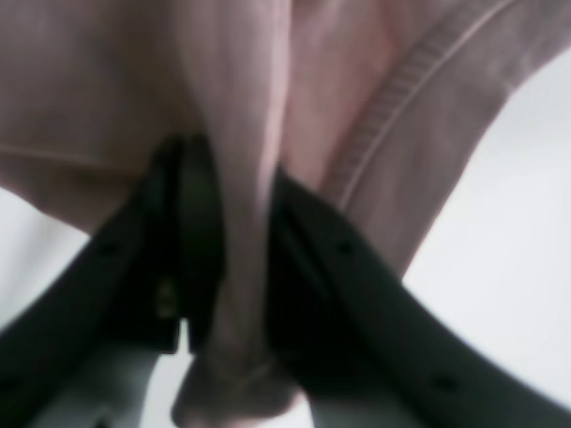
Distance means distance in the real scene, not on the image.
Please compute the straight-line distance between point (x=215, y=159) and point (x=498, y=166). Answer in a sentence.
The estimated distance from point (x=498, y=166) to point (x=215, y=159) is 111 mm.
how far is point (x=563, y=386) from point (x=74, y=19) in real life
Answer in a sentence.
The distance separating point (x=74, y=19) and point (x=563, y=386) is roughly 213 mm.
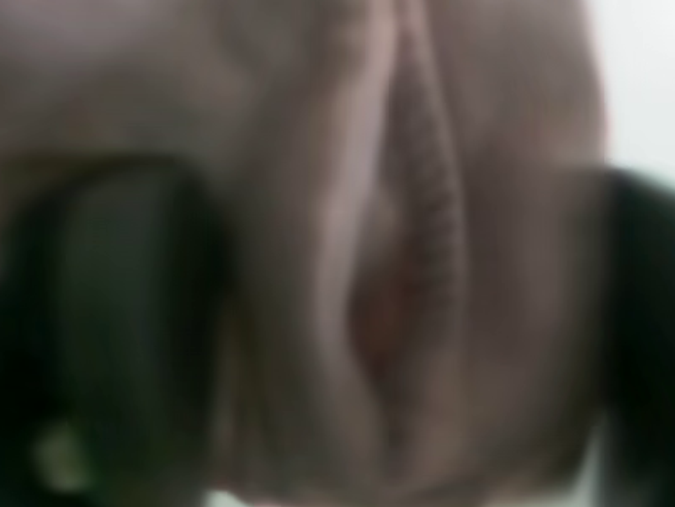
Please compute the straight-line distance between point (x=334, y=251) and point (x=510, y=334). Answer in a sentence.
The estimated distance from point (x=510, y=334) to point (x=334, y=251) is 20 mm.
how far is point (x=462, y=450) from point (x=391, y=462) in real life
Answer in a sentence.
The distance separating point (x=391, y=462) and point (x=462, y=450) is roughly 7 mm.
